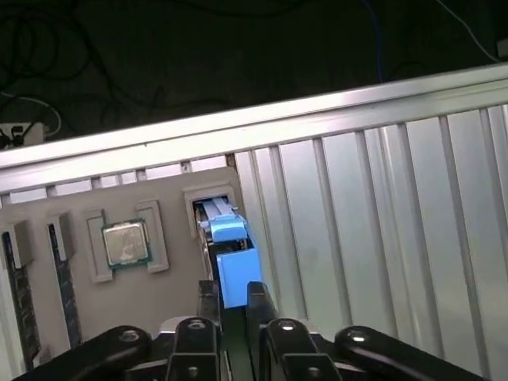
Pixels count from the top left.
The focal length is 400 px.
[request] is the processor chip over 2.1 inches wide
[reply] No.
